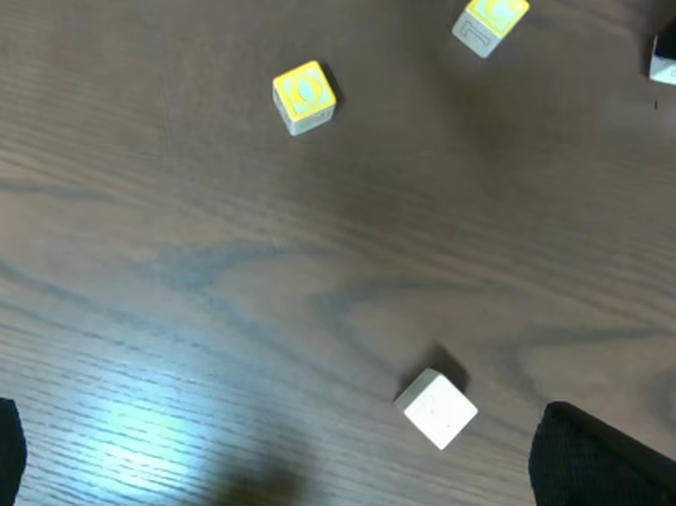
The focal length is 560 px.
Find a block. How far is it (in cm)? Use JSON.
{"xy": [433, 403], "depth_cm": 31.0}
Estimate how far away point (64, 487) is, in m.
0.33
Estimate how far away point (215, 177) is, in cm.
35.8
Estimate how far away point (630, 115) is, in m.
0.36
